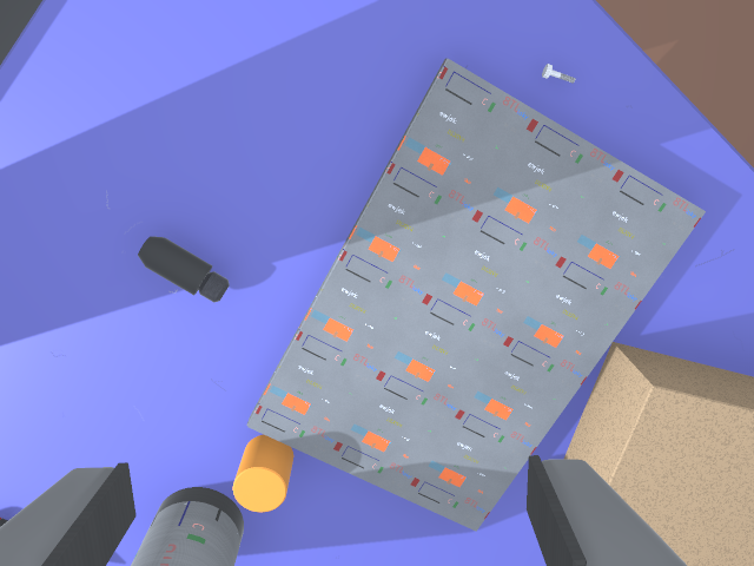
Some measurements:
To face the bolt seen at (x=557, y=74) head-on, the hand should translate 4 inches right and 3 inches up.
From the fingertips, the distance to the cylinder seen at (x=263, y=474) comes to 11 inches.
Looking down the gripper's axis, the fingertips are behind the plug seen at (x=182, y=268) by 10 inches.
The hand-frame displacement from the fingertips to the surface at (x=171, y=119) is 4 inches left, 2 inches up and 11 inches forward.
